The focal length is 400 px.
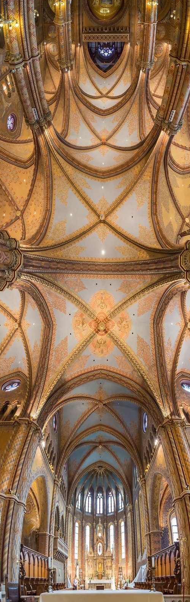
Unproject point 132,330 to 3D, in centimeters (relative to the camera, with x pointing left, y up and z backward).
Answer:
(-171, -134, -1803)

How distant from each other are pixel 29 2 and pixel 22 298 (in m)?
10.1

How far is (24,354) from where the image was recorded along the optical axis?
59.2ft

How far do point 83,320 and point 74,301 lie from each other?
111 centimetres

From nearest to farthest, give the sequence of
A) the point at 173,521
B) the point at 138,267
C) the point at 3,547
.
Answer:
the point at 3,547, the point at 138,267, the point at 173,521

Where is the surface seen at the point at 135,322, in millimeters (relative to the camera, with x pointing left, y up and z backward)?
(-1832, -974, -17907)

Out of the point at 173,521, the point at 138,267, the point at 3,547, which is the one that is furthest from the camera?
the point at 173,521

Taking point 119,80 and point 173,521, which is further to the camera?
point 173,521

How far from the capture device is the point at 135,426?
76.7 feet

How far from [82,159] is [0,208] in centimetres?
411

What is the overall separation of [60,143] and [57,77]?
2596 mm

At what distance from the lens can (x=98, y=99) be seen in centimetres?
1740

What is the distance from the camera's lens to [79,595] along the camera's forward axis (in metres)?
5.89

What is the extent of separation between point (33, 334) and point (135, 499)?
15.7m

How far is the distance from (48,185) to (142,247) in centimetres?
468

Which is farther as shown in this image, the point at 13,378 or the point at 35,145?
the point at 13,378

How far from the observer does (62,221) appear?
56.9ft

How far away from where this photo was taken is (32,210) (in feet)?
56.0

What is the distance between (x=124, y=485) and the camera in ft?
92.4

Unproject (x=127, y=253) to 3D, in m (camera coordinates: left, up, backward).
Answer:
(-1.43, 2.05, -17.46)

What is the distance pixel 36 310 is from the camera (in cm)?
1729

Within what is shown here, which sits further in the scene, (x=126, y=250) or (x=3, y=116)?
(x=126, y=250)

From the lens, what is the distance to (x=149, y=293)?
16.9 m
